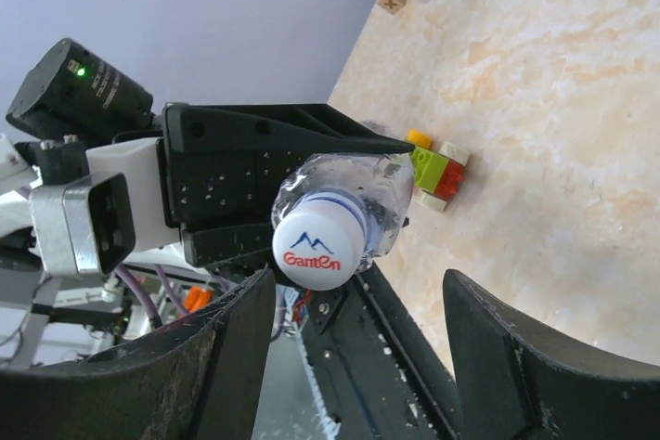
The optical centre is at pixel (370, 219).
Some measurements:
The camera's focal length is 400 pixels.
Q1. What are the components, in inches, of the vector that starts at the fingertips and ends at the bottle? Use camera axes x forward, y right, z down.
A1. 0.2, -0.2, -1.1

